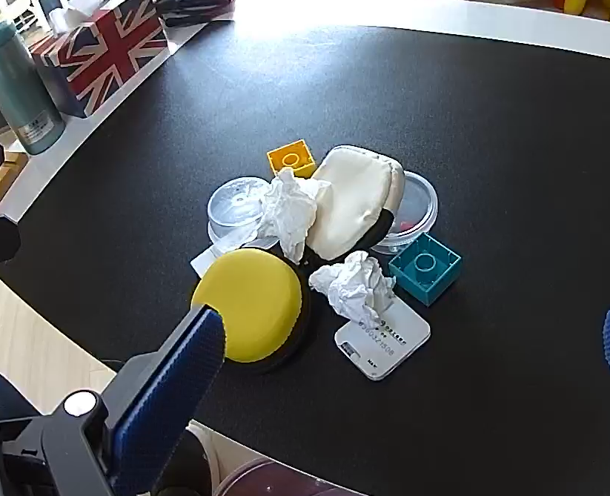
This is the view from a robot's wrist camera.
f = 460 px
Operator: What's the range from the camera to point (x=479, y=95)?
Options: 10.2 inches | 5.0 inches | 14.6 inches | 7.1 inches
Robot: 14.6 inches
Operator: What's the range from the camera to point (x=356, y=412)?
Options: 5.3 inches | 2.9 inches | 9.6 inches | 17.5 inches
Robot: 9.6 inches
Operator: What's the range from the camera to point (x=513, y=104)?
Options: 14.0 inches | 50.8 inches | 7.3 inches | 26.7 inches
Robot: 14.0 inches
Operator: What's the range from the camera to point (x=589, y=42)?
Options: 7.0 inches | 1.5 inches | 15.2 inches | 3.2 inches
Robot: 15.2 inches
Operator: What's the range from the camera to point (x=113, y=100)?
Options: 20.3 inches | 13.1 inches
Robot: 20.3 inches
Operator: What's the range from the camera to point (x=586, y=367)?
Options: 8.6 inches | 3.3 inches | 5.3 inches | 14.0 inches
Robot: 8.6 inches
